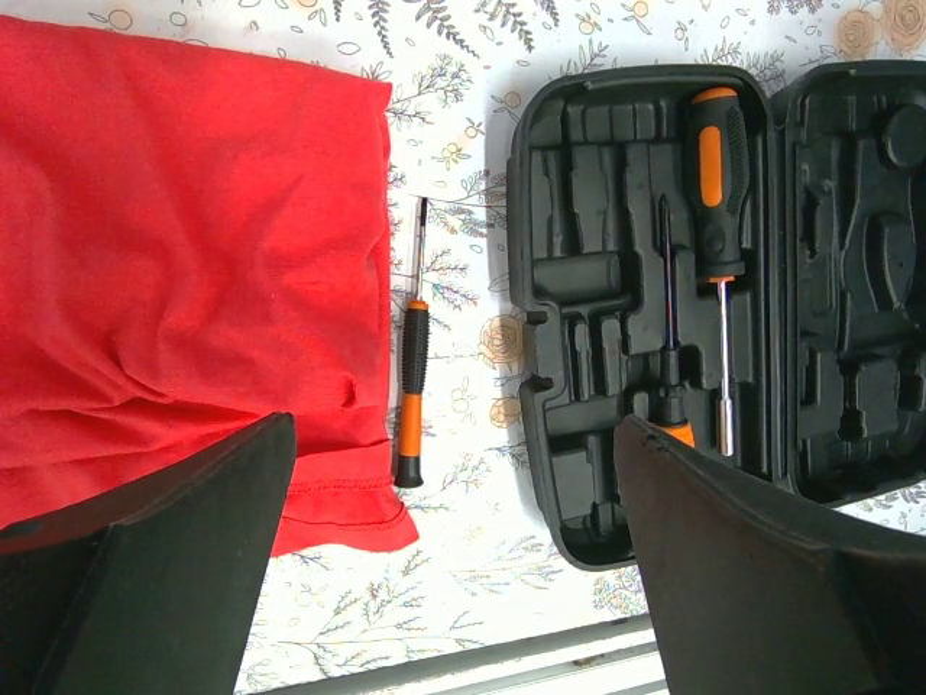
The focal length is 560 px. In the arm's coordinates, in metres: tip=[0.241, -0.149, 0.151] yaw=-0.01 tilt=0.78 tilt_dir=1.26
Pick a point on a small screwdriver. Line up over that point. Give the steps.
Small screwdriver: pixel (415, 326)
Where the gripper would land: (387, 362)
Offset right in the image ≈ 0.016 m
Offset up in the image ≈ 0.015 m
Image right, in the arm's axes = (cos(yaw), sin(yaw)) = (cos(-0.01), sin(-0.01)) = (1.000, -0.010)
Image up, in the arm's axes = (-sin(yaw), cos(yaw)) = (0.010, 1.000)
Move = offset right × image right + offset up × image up = 0.016 × (1.000, -0.010) + 0.015 × (0.010, 1.000) = (0.016, 0.015) m
New position = tip + move = (0.241, -0.149) + (0.016, 0.015) = (0.257, -0.134) m
Distance to move = √(0.016² + 0.015²) = 0.022 m
Lined up before moving (within 0.02 m)? 0.022 ≥ 0.02, so no
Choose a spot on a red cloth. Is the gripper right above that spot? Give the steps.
Red cloth: pixel (194, 225)
Where the gripper would land: (387, 362)
Offset right in the image ≈ -0.079 m
Offset up in the image ≈ 0.060 m
Image right, in the arm's axes = (cos(yaw), sin(yaw)) = (cos(-0.01), sin(-0.01)) = (1.000, -0.010)
Image up, in the arm's axes = (-sin(yaw), cos(yaw)) = (0.010, 1.000)
Move = offset right × image right + offset up × image up = -0.079 × (1.000, -0.010) + 0.060 × (0.010, 1.000) = (-0.078, 0.061) m
New position = tip + move = (0.241, -0.149) + (-0.078, 0.061) = (0.163, -0.088) m
Distance to move = √((-0.078)² + 0.061²) = 0.099 m
Lined up (within 0.02 m)? 0.099 ≥ 0.02, so no
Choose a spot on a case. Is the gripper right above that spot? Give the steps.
Case: pixel (828, 300)
Where the gripper would land: (387, 362)
Offset right in the image ≈ 0.276 m
Offset up in the image ≈ 0.025 m
Image right, in the arm's axes = (cos(yaw), sin(yaw)) = (cos(-0.01), sin(-0.01)) = (1.000, -0.010)
Image up, in the arm's axes = (-sin(yaw), cos(yaw)) = (0.010, 1.000)
Move = offset right × image right + offset up × image up = 0.276 × (1.000, -0.010) + 0.025 × (0.010, 1.000) = (0.276, 0.022) m
New position = tip + move = (0.241, -0.149) + (0.276, 0.022) = (0.517, -0.127) m
Distance to move = √(0.276² + 0.022²) = 0.277 m
Lined up (within 0.02 m)? 0.277 ≥ 0.02, so no
